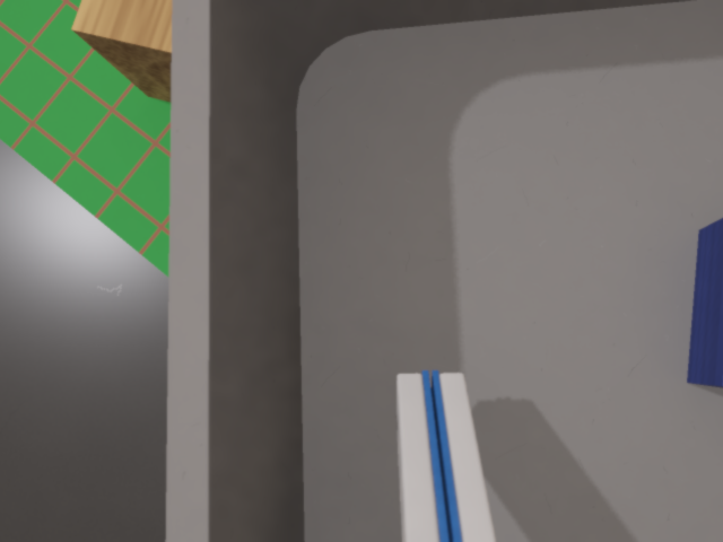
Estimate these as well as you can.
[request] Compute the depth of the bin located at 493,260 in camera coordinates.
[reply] 13.5 cm.
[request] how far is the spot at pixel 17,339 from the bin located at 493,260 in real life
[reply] 11.4 cm.
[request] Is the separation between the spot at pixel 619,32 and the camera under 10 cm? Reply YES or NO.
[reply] NO.
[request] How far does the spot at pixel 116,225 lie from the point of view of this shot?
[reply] 15.1 cm.
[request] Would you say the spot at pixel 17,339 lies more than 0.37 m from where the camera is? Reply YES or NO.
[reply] NO.
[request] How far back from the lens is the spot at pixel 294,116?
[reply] 14.3 cm.
